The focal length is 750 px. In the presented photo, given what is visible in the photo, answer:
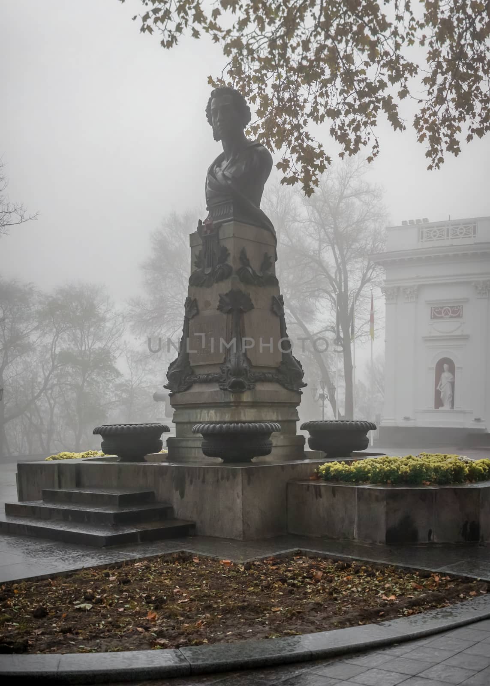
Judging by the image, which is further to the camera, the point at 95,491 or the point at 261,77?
the point at 261,77

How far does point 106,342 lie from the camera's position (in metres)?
54.9

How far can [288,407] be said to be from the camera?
11.4 metres

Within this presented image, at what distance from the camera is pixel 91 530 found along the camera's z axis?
28.3ft

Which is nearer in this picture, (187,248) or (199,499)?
(199,499)

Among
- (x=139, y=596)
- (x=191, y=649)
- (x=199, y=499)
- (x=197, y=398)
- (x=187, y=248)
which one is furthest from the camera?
(x=187, y=248)

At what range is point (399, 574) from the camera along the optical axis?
667 centimetres

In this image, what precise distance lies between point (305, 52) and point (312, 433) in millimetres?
5863

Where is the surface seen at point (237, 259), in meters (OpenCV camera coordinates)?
(-0.11, -1.23, 11.03)

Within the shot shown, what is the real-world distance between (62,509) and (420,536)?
4433 millimetres

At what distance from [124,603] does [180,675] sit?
1602mm

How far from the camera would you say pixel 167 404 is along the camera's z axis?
46750 mm

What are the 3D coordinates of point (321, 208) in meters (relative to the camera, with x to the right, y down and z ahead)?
(4.51, -7.96, 44.31)

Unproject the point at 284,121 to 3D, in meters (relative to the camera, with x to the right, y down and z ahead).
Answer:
(0.67, -3.73, 12.67)

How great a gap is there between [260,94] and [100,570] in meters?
8.73

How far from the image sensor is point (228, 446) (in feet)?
30.2

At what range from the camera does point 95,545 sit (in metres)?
8.20

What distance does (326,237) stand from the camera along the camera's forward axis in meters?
44.9

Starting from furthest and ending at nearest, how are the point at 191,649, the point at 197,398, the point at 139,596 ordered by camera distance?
the point at 197,398
the point at 139,596
the point at 191,649

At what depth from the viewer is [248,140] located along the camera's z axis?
12.1m

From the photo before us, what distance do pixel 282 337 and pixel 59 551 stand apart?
16.2ft

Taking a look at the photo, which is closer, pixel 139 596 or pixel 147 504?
pixel 139 596

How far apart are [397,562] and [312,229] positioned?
39.3 meters
